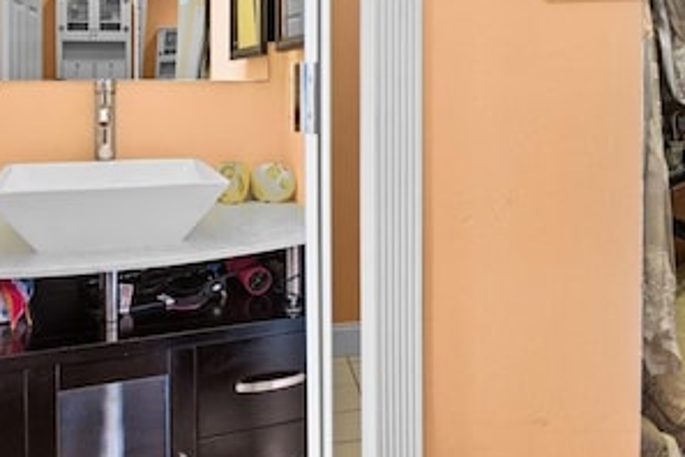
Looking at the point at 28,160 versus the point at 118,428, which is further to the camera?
the point at 28,160

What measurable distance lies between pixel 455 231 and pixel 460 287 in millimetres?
99

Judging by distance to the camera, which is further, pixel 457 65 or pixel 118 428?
pixel 118 428

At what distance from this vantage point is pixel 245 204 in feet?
7.06

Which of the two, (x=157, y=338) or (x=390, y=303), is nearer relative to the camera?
(x=390, y=303)

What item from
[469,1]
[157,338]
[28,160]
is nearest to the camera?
[469,1]

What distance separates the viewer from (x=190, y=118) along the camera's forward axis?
2160mm

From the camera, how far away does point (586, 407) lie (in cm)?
134

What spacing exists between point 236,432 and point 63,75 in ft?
3.60

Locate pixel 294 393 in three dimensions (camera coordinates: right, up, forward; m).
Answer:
(-0.10, -0.37, 1.72)

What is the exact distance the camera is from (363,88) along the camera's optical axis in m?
1.16

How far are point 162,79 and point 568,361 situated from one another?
1407 mm

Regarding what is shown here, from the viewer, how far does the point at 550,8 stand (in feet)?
3.92

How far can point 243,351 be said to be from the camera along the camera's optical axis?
166 centimetres

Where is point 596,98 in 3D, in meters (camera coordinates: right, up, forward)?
(0.47, 0.24, 1.23)

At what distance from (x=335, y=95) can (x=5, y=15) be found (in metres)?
1.20

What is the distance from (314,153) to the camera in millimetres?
1121

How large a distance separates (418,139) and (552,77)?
283 millimetres

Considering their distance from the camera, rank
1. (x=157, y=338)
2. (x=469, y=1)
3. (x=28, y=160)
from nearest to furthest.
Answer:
(x=469, y=1), (x=157, y=338), (x=28, y=160)

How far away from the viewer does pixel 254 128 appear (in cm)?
222

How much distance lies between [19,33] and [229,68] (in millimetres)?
564

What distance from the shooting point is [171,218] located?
1.58m

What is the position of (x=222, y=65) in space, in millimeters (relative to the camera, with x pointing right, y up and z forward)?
(-357, 498, 2130)
